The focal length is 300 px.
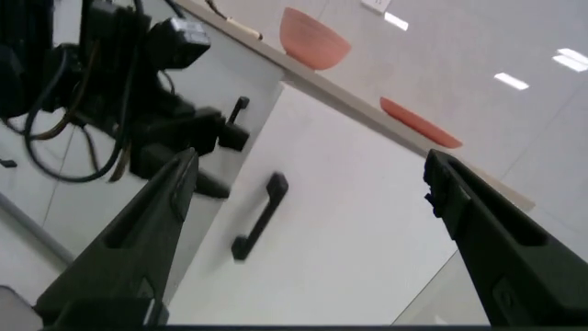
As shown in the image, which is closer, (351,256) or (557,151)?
(351,256)

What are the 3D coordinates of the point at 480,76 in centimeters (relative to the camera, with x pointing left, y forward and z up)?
(-58.9, 91.6, 27.9)

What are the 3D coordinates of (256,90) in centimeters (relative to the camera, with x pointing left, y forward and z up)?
(5.9, 52.4, 13.3)

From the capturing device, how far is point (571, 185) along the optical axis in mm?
892

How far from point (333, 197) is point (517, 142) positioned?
0.76 meters

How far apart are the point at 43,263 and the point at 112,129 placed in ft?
2.50

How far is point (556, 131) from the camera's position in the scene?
883 mm

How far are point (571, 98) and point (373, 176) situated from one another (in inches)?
31.90

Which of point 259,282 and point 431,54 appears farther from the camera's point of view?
point 431,54

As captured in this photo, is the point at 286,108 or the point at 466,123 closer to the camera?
the point at 286,108

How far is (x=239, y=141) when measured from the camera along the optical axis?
1.121 feet

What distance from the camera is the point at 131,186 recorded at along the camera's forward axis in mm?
658

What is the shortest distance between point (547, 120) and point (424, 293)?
0.76 metres

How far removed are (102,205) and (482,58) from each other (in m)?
1.13

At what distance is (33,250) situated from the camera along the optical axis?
806mm

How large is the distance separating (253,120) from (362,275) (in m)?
0.33

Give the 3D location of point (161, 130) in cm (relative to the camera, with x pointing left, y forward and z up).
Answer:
(11.5, 26.7, 3.3)

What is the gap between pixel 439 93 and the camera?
3.149ft

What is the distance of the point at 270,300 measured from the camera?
22.95 inches

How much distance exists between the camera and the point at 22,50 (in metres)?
0.26

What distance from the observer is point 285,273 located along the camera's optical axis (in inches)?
22.23
